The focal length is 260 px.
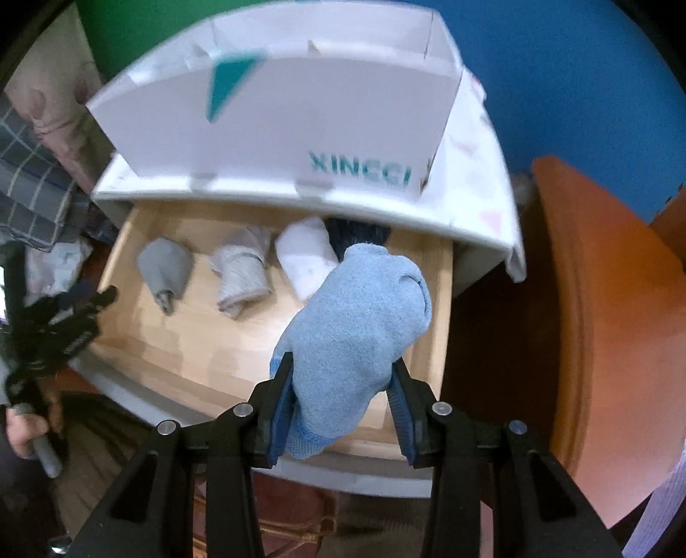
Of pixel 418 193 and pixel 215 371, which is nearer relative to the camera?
pixel 418 193

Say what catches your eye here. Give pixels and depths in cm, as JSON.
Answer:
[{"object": "white box", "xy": [300, 124], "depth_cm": 15.4}, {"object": "light blue roll", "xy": [360, 326], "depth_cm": 10.1}]

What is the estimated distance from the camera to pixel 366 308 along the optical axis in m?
0.104

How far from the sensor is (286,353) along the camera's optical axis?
4.39 inches

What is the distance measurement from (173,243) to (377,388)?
0.342 m

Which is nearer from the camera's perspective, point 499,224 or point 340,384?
point 340,384

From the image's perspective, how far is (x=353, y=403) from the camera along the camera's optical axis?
0.332ft

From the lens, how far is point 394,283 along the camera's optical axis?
0.111 meters

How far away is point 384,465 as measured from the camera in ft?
0.831

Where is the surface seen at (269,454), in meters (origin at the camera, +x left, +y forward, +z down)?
(0.021, 0.063, 0.047)

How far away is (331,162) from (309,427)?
0.563ft

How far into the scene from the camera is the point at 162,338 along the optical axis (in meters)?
0.312

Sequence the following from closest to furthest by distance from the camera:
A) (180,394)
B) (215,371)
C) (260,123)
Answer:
(260,123) < (180,394) < (215,371)

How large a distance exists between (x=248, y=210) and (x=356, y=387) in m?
0.344

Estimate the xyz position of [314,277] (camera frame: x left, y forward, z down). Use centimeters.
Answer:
(2.9, 28.7, -1.3)

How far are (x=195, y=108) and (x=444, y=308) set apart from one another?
11.58 inches

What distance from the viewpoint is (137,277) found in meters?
0.306

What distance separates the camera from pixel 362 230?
32.2cm
